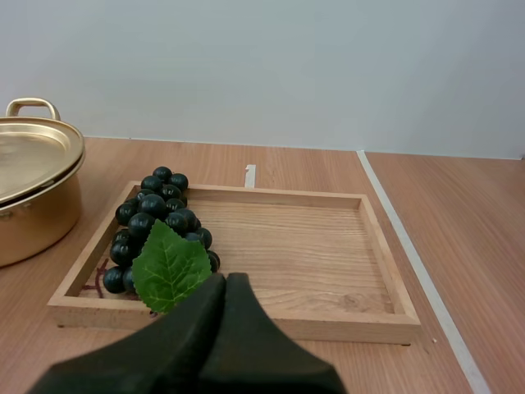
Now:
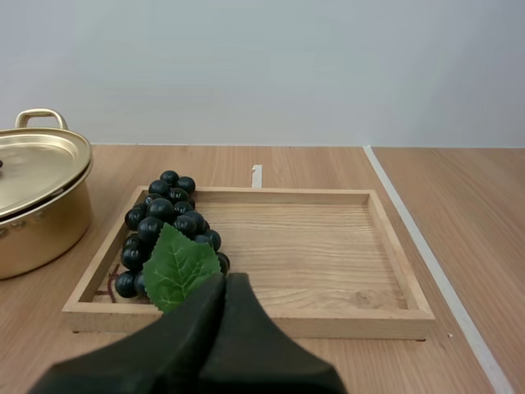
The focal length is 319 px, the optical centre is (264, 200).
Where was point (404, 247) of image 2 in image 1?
[393, 252]
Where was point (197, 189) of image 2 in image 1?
[189, 186]
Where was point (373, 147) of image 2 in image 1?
[366, 152]
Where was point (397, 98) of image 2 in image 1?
[392, 104]
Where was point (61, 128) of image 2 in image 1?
[54, 118]
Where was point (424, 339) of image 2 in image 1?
[409, 344]
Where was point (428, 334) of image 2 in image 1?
[413, 339]
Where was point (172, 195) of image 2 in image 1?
[164, 192]
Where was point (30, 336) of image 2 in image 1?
[13, 330]
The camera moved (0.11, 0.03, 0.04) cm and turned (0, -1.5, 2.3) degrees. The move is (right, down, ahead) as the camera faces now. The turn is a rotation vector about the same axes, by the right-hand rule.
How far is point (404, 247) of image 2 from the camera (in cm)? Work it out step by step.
In image 1: (393, 252)
Lens distortion: small
Without the rotation = (393, 252) rotated by (0, 1.5, -2.3) degrees = (405, 247)
Parallax in x = 405 - 404 = 1 px, too small to triangulate
Estimated depth ≈ 30.9 cm
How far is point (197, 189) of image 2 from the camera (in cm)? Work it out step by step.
In image 1: (189, 186)
Lens distortion: small
Without the rotation = (189, 186) rotated by (0, 1.5, -2.3) degrees = (197, 189)
Parallax in x = 197 - 197 = 0 px, too small to triangulate
Estimated depth ≈ 34.7 cm
